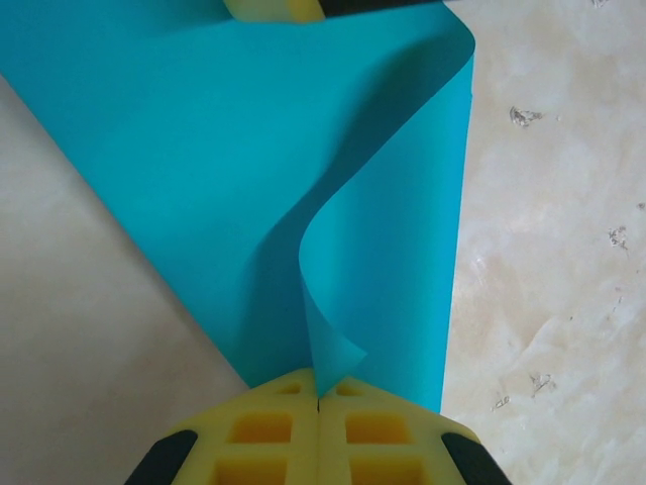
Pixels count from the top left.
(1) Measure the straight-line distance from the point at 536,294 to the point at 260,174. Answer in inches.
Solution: 3.6 in
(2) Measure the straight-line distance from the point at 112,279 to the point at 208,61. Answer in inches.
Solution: 2.0 in
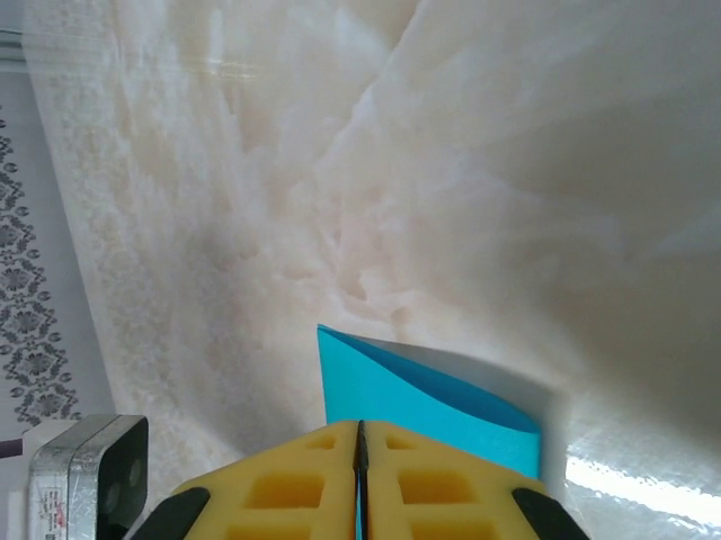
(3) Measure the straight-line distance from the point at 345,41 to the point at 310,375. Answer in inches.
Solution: 4.9 in
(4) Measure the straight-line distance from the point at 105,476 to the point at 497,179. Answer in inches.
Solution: 6.4 in
